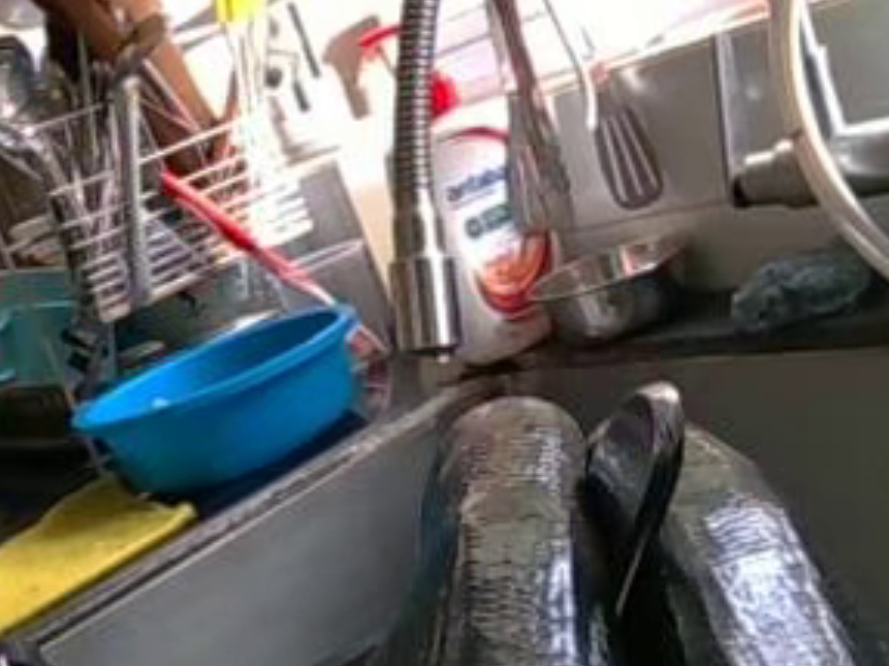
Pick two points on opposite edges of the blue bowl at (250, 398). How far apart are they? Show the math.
Physical size ≈ 13.6 cm
Opposite edges: (109, 455), (348, 360)
Size in the image = √((348 − 109)² + (455 − 360)²) = 257 px
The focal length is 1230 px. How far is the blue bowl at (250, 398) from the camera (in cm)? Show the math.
Depth = focal length × physical size ÷ size in the image = 1230 × 13.6 ÷ 257 = 65.1 cm
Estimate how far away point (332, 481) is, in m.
0.631
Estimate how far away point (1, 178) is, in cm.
77.5
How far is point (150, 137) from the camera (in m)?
0.774
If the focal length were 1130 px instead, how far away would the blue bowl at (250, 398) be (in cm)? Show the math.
Depth = focal length × physical size ÷ size in the image = 1130 × 13.6 ÷ 257 = 59.8 cm
